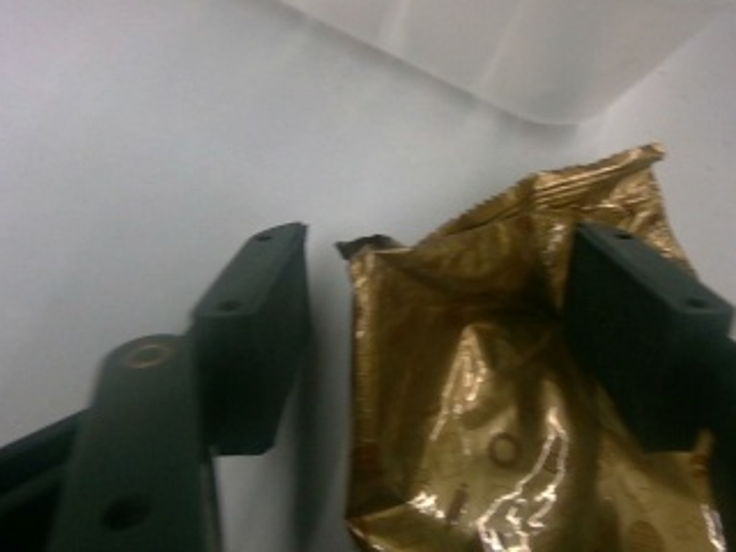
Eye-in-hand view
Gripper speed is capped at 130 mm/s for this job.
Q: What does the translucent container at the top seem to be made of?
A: Plastic
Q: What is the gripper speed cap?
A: 130 mm/s
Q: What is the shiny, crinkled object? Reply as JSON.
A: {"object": "gold packet"}
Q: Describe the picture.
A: A robot gripper's two dark fingers are at a crinkled gold packet on a white surface, with part of a translucent whitish container at the top.
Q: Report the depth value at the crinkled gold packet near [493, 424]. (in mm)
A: 84
